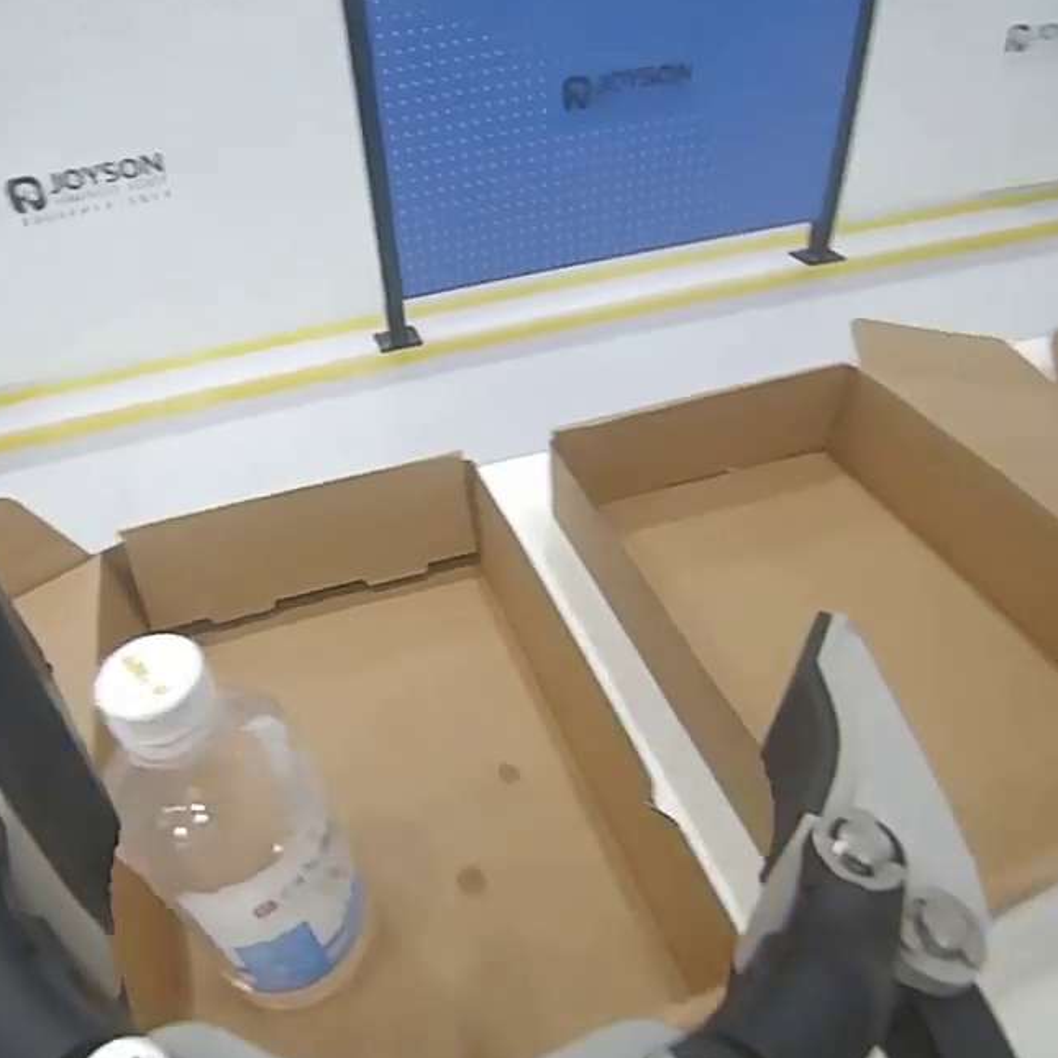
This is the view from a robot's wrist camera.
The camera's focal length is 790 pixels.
Does the width of the bottle exceed 10 centimetres? True or false?
false
Which horizontal direction should the bottle be moved so that it is in the centre of the image, not off to one side?
right
